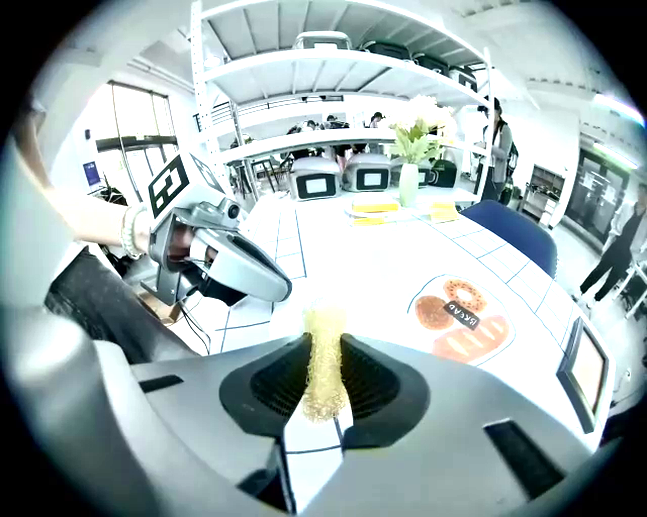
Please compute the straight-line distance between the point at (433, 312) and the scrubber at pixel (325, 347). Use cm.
14.4 cm

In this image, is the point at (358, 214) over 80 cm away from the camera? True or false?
false

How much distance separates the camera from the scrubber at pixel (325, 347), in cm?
9.7 cm

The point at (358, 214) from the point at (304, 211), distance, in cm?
18.5 cm

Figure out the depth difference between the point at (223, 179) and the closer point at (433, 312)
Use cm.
44.6 cm

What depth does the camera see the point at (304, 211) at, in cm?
46.9 cm

